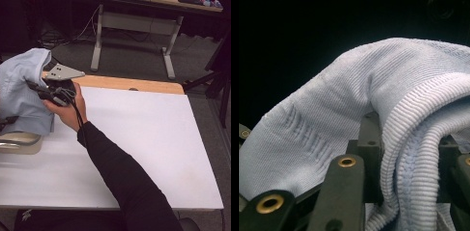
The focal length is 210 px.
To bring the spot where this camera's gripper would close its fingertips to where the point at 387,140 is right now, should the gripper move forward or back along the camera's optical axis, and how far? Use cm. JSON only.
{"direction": "back", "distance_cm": 3.1}

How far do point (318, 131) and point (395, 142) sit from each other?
72 mm

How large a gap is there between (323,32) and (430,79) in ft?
3.176

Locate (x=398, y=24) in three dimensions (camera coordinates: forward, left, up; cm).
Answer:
(110.7, -23.7, 49.1)

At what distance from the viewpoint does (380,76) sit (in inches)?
4.08

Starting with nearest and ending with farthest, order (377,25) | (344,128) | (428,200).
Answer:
(428,200) < (344,128) < (377,25)

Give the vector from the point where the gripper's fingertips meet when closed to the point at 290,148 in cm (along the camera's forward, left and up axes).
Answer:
(2.7, 6.2, -1.4)

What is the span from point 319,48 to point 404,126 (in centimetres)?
98.0

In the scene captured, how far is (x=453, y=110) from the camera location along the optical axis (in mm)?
81

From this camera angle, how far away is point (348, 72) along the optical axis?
116mm

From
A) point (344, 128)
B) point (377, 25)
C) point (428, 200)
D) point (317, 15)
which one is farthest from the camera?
point (377, 25)

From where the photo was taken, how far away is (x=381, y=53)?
0.361ft

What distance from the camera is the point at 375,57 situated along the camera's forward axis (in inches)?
4.39

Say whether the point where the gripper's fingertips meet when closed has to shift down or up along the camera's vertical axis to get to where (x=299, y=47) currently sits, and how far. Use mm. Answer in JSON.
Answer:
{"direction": "up", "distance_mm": 304}

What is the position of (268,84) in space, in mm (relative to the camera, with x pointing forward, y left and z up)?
(957, 369, 136)

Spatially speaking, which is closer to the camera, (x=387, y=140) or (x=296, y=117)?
(x=387, y=140)

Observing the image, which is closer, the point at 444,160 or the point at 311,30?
the point at 444,160

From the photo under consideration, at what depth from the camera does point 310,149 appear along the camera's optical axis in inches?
5.48

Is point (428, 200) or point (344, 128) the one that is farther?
point (344, 128)

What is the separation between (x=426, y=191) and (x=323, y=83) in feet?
0.277

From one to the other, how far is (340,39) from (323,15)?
0.125 m

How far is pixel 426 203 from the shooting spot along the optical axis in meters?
0.068

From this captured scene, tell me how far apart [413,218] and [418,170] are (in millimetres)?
17

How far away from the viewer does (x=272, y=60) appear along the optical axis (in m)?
0.927

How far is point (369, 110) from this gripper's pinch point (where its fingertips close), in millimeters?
17

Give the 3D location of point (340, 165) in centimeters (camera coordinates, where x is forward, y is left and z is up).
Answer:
(6.9, 0.4, -1.6)

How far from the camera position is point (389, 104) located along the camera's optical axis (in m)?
0.089
